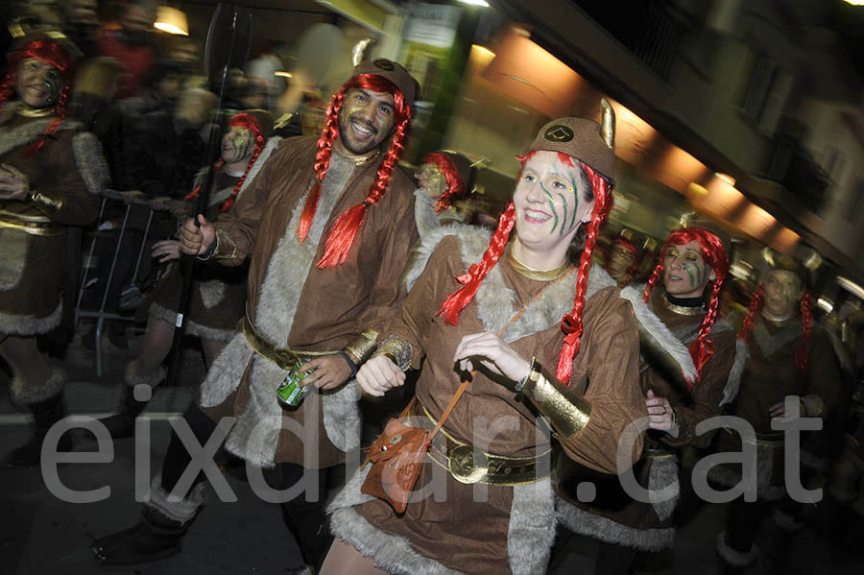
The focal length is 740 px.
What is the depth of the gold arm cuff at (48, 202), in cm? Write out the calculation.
Opposite edges: (29, 194), (62, 207)
Physical size ≈ 20.2 cm
Size in pixels = √((62 - 29)² + (207 - 194)²) = 35 px
Distance = focal length · physical size / size in pixels = 740 · 20.2 / 35 = 427.1 cm
